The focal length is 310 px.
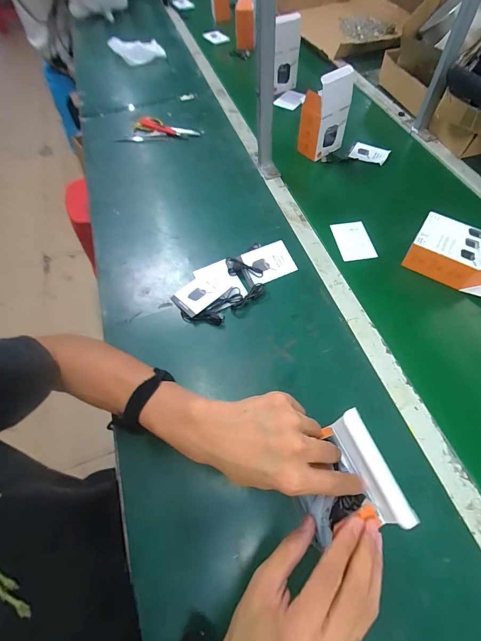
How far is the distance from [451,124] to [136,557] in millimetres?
973

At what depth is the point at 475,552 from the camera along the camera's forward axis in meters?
0.365

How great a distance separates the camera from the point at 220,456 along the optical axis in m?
0.285

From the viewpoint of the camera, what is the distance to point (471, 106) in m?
0.578

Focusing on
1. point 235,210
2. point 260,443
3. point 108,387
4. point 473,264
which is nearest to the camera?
point 260,443

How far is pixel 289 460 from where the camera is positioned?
257 mm

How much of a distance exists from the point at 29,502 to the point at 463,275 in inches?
25.76

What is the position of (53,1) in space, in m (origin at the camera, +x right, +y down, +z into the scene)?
(-0.722, -1.245, 1.177)

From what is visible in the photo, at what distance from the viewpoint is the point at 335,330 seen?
0.508 meters

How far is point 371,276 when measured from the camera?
575mm

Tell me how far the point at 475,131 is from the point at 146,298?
2.515 ft

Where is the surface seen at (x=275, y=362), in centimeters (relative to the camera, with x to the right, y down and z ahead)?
(5.8, 6.5, 49.4)

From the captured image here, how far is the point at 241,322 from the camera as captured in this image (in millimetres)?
527

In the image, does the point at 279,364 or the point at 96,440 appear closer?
the point at 279,364

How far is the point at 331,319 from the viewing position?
0.519 meters

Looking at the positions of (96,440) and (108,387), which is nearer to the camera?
(108,387)

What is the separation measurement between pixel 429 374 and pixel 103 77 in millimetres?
1291

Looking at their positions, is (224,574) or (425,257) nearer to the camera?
(224,574)

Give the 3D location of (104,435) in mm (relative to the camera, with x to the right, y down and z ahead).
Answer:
(-392, 331, 956)

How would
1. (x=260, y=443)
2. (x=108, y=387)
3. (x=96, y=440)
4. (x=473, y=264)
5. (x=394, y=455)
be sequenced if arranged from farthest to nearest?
1. (x=96, y=440)
2. (x=473, y=264)
3. (x=394, y=455)
4. (x=108, y=387)
5. (x=260, y=443)

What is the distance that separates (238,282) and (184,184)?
29.8 cm

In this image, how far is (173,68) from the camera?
0.925 m

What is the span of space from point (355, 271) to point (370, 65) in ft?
2.919
